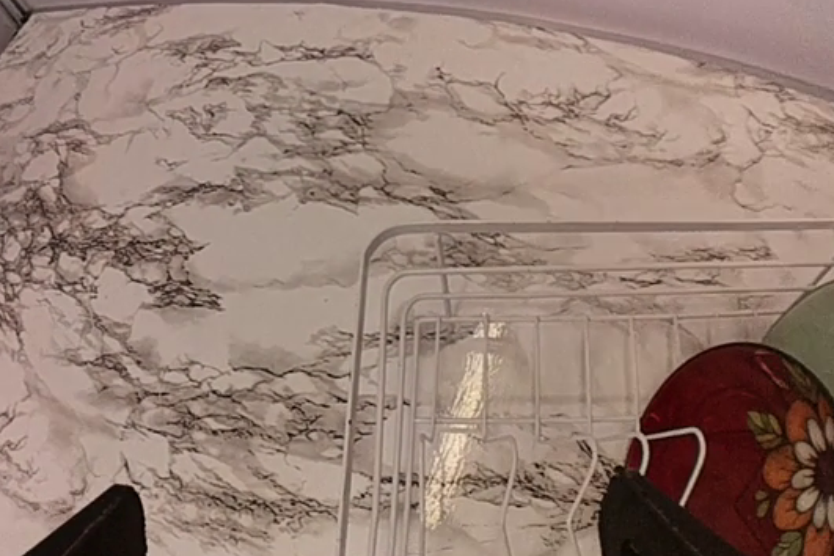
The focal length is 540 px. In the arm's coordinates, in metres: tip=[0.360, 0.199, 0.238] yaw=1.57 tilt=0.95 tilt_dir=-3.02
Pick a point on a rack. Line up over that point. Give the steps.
Rack: pixel (514, 347)
Where the gripper would land: (435, 510)
Error right in the picture: about 0.055 m
Error up in the picture: about 0.097 m
Picture right, in the arm's axes = (cos(yaw), sin(yaw)) = (cos(1.57), sin(1.57)) = (0.001, 1.000)
Picture up, in the arm's axes = (-sin(yaw), cos(yaw)) = (-1.000, 0.001)
Move = error right * picture right + error up * picture up = 0.055 * (0.001, 1.000) + 0.097 * (-1.000, 0.001) = (-0.097, 0.055) m
Goal = tip + move = (0.360, 0.199) + (-0.097, 0.055) = (0.263, 0.254) m
Length of the move = sqrt((-0.097)^2 + 0.055^2) = 0.112 m
Lined up before moving (within 0.02 m)? 0.112 >= 0.02, so no
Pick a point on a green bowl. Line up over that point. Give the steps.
Green bowl: pixel (828, 329)
Where the gripper would land: (435, 510)
Error right in the picture: about 0.204 m
Error up in the picture: about 0.053 m
Picture right, in the arm's axes = (cos(yaw), sin(yaw)) = (cos(1.57), sin(1.57)) = (0.001, 1.000)
Picture up, in the arm's axes = (-sin(yaw), cos(yaw)) = (-1.000, 0.001)
Move = error right * picture right + error up * picture up = 0.204 * (0.001, 1.000) + 0.053 * (-1.000, 0.001) = (-0.053, 0.204) m
Goal = tip + move = (0.360, 0.199) + (-0.053, 0.204) = (0.307, 0.403) m
Length of the move = sqrt((-0.053)^2 + 0.204^2) = 0.211 m
Lined up before moving (within 0.02 m)? 0.211 >= 0.02, so no
